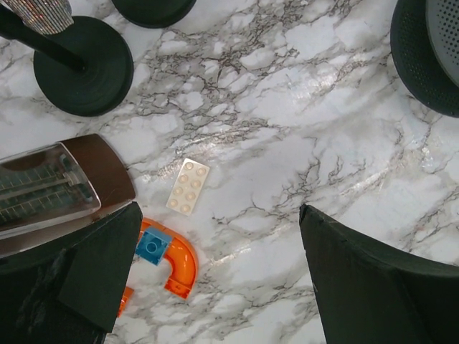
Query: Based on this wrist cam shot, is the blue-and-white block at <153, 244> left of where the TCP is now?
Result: Yes.
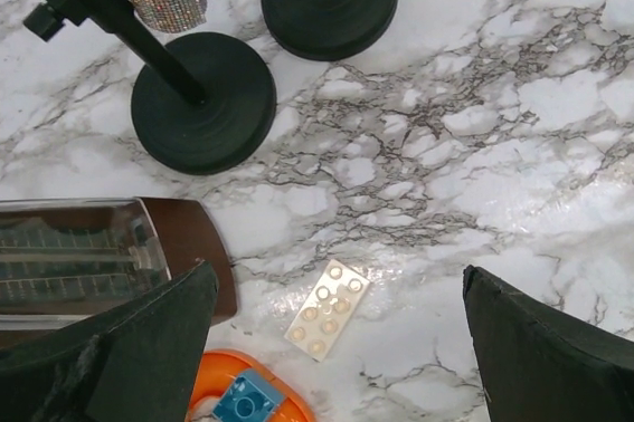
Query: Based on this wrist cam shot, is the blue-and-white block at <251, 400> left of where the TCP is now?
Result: Yes.
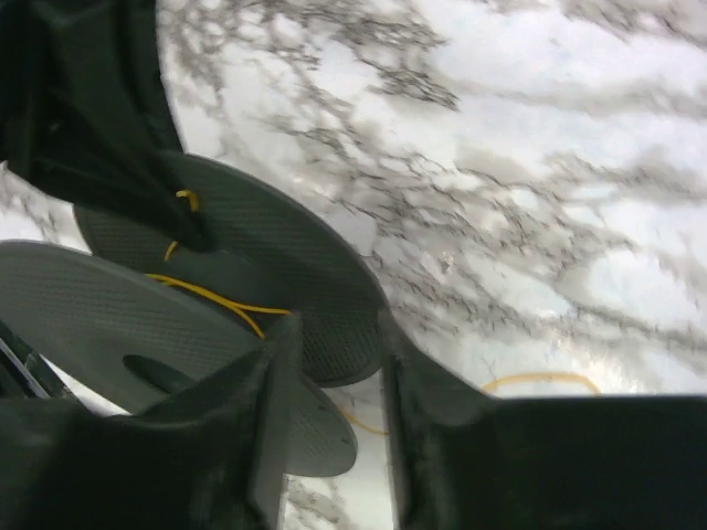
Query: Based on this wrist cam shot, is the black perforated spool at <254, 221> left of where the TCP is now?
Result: Yes.
